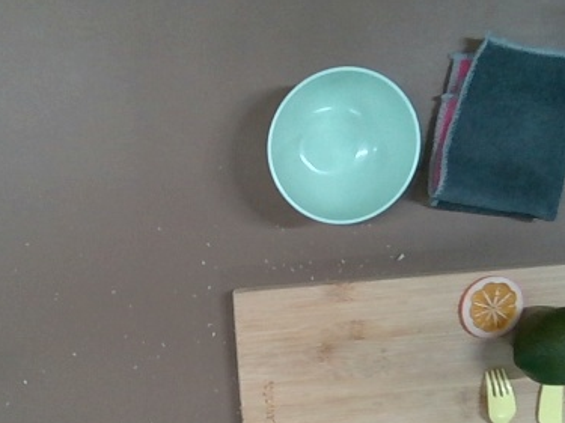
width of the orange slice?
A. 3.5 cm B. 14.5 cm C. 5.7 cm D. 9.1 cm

C

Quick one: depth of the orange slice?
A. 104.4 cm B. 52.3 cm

B

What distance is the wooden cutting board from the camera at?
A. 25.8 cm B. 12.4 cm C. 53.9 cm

C

